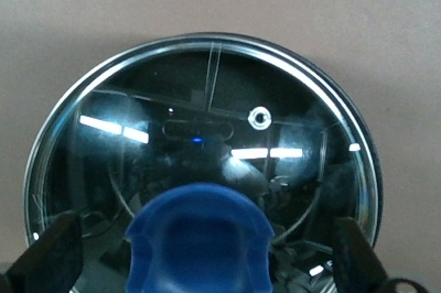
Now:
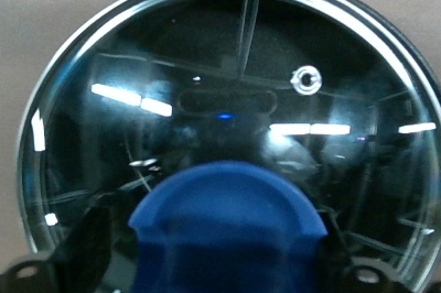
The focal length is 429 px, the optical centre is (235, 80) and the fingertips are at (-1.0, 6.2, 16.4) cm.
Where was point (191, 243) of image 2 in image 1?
[171, 247]
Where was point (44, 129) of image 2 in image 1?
[48, 160]
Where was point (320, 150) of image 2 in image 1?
[271, 171]
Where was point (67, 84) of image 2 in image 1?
[67, 122]
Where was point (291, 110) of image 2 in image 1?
[249, 138]
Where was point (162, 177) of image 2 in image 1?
[150, 197]
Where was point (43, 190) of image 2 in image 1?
[45, 210]
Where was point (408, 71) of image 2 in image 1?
[339, 108]
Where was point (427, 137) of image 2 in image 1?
[355, 159]
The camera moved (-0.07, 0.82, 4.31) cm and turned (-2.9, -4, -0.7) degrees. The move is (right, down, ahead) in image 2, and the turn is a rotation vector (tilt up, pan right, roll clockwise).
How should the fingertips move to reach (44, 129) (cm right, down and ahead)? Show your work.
Match in image 1: (48, 160)
Lens distortion: small
Corrected for the turn = (48, 160) rotated by (2.9, 4, 0.7) degrees = (83, 134)
Parallax in x = 83 − 44 = 39 px
Pixels from centre = 83 − 235 = -152 px
Depth = (focal length × move right − pixels from centre × move ahead) / parallax = (429 × (-0.07) − (-152) × 4.31) / 39 = (-30.03 − (-655.12)) / 39 = 625.09 / 39 = 16.0 cm
Right of the camera = (x − centre x) × depth / focal length = (44 − 235) × 16.0 / 429 = -7.1 cm
Down from the camera = (y − centre y) × depth / focal length = (129 − 80) × 16.0 / 429 = 1.8 cm
From the fingertips = (right, down, depth) − fingertips = (-7.1, 1.8, 16.0) − (-1.0, 6.2, 16.4) = (-6.1, -4.4, -0.4) cm
Between the fingers? no
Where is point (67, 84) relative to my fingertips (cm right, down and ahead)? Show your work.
Match in image 1: (67, 122)
Lens distortion: small
Corrected for the turn = (67, 122) rotated by (2.9, 4, 0.7) degrees = (101, 98)
Parallax in x = 101 − 67 = 34 px
Pixels from centre = 101 − 235 = -134 px
Depth = (focal length × move right − pixels from centre × move ahead) / parallax = (429 × (-0.07) − (-134) × 4.31) / 34 = (-30.03 − (-577.54)) / 34 = 547.51 / 34 = 16.1 cm
Right of the camera = (x − centre x) × depth / focal length = (67 − 235) × 16.1 / 429 = -6.3 cm
Down from the camera = (y − centre y) × depth / focal length = (84 − 80) × 16.1 / 429 = 0.2 cm
From the fingertips = (right, down, depth) − fingertips = (-6.3, 0.2, 16.1) − (-1.0, 6.2, 16.4) = (-5.3, -6.0, -0.3) cm
Between the fingers? no
